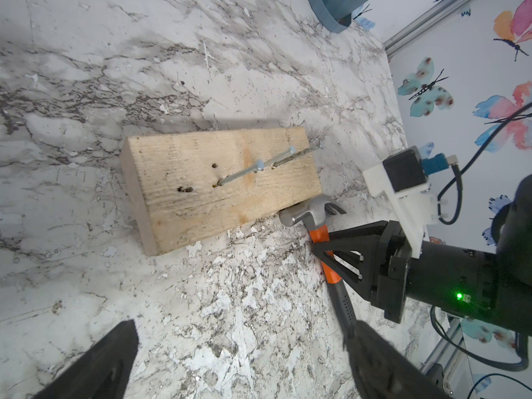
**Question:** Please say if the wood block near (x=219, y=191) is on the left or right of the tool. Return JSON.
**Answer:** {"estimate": "left"}

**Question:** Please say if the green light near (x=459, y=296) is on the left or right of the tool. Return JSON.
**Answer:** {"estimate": "right"}

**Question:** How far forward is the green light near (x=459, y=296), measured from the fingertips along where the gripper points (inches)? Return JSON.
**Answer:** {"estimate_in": 2.6}

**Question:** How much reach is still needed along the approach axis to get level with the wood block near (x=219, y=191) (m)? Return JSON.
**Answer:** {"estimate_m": 0.108}

